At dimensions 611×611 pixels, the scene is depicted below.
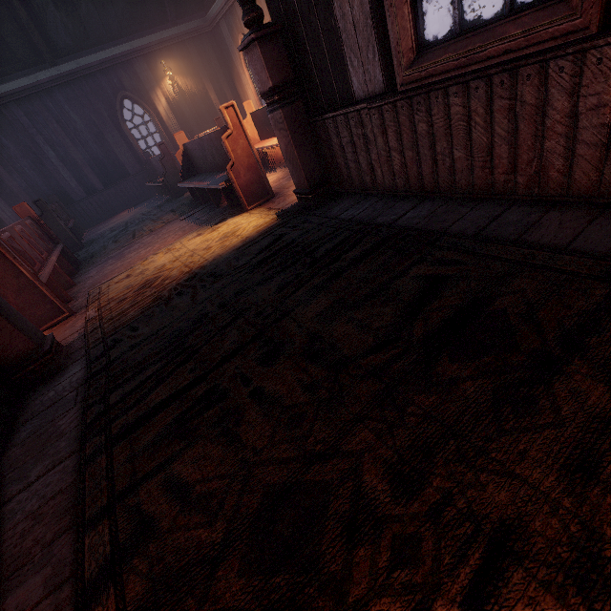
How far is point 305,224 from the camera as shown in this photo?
3.21 metres

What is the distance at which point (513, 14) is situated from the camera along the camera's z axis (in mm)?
1685

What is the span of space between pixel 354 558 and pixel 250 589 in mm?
343

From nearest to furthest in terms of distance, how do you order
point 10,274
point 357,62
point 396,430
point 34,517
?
point 396,430 < point 34,517 < point 357,62 < point 10,274

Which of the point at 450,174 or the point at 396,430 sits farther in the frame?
the point at 450,174

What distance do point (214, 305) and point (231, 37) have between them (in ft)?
39.3

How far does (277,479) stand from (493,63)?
99.2 inches

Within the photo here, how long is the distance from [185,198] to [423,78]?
6.86 meters

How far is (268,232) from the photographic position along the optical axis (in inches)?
135

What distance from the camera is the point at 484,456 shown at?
1007 millimetres

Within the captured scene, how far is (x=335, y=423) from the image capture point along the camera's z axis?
1.29 m

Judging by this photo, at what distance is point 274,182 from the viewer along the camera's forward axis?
18.1ft

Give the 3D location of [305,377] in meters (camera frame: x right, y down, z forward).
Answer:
(0.00, 0.36, 1.54)

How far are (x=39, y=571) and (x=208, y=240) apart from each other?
11.2 feet

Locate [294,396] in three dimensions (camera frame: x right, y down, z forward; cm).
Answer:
(-5, 44, 147)

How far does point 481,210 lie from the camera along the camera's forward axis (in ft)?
7.36

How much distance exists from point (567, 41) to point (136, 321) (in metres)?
3.50

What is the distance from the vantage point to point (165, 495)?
130 centimetres

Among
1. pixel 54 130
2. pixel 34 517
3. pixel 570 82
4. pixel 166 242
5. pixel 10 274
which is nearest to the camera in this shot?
pixel 34 517

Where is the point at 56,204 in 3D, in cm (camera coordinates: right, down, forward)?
(-715, -290, 879)

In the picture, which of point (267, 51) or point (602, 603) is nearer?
point (602, 603)

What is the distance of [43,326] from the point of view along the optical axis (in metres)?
3.63

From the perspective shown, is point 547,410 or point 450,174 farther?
point 450,174
